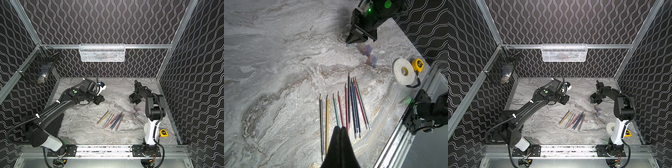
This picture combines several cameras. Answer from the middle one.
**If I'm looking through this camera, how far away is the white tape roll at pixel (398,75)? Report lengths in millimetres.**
408 millimetres.

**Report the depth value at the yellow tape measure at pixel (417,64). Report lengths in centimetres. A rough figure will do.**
43 centimetres.

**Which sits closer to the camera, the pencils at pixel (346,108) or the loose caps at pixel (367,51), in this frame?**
The pencils.

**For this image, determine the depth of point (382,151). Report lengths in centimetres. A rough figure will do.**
34 centimetres.

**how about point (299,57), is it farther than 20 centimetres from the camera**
Yes.

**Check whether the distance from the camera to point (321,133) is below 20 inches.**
Yes.

